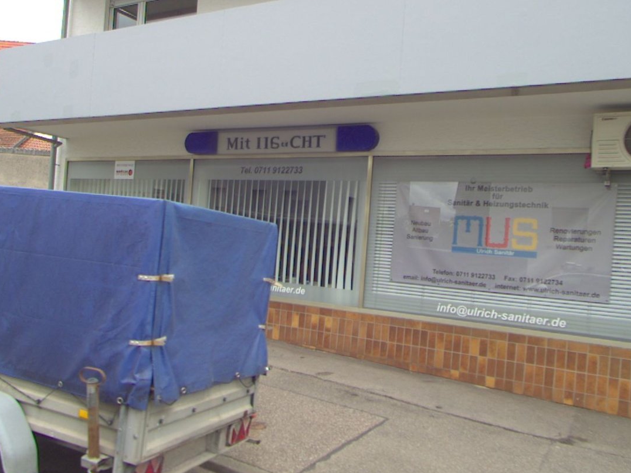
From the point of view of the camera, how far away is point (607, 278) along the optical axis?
20.3 feet

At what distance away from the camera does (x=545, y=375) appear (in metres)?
6.38

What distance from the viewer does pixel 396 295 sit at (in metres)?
7.26

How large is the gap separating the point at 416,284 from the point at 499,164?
1.68 m

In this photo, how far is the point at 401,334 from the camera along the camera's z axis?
7158mm

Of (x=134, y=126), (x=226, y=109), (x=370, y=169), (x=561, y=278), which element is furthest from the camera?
(x=134, y=126)

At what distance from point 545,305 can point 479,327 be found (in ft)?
2.41

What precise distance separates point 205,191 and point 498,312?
472 centimetres

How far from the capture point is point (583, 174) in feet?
20.8

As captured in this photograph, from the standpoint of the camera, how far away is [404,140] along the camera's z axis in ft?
23.9

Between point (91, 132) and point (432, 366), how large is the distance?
6.55m

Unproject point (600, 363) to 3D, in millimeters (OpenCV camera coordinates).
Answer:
(2957, 1271, 6122)

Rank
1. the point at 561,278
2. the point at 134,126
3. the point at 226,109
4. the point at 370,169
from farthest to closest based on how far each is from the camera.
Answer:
the point at 134,126, the point at 370,169, the point at 226,109, the point at 561,278

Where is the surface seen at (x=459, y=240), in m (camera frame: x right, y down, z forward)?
(1.70, 0.04, 6.94)

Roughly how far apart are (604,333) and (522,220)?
4.64ft

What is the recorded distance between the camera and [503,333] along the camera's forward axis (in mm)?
6600

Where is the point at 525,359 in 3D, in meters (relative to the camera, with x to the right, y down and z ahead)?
(2.30, 1.31, 6.46)

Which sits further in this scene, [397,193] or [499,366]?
[397,193]

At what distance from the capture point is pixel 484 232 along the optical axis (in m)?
6.81

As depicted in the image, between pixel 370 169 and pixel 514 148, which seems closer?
pixel 514 148

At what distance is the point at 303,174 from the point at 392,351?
2565 mm

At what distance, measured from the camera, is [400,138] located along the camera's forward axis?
7322 mm

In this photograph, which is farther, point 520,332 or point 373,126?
point 373,126
